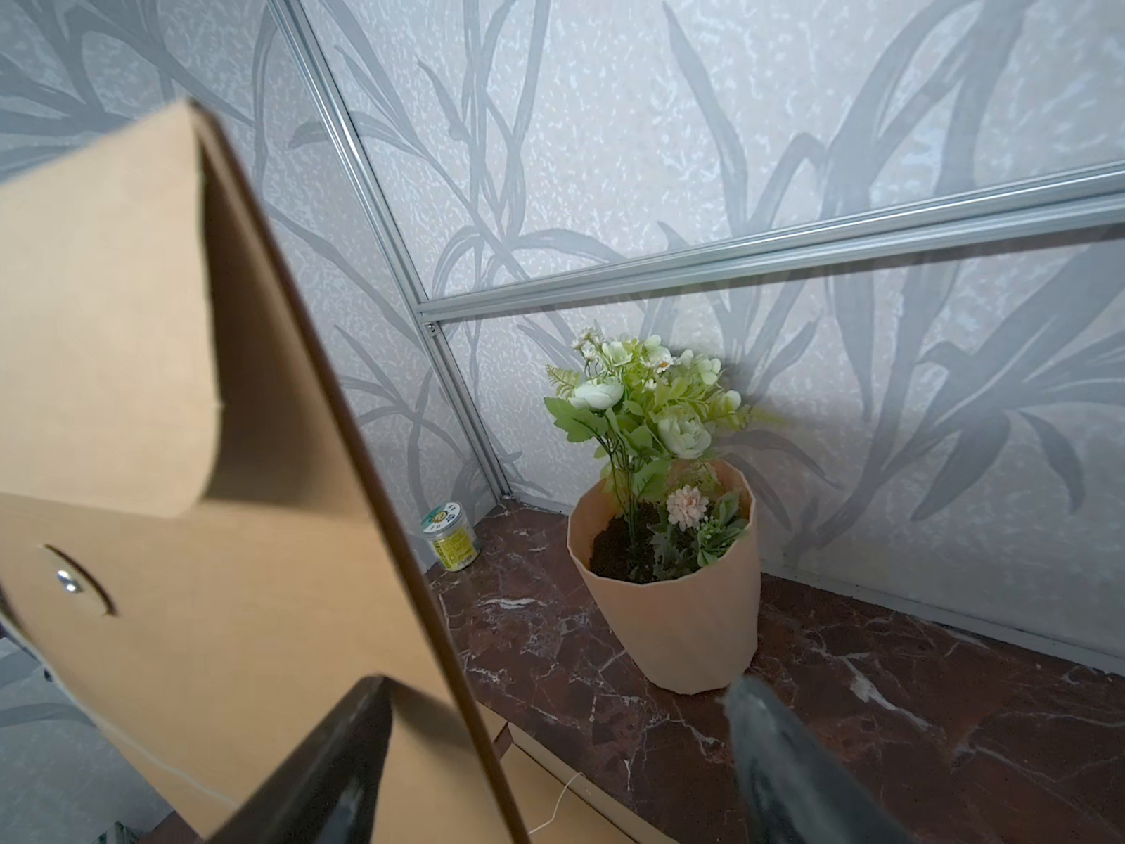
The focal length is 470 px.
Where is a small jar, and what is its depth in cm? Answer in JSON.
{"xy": [451, 538], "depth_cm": 82.3}
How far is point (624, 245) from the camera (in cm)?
56.4
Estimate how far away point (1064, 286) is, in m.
0.35
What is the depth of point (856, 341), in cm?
45.5
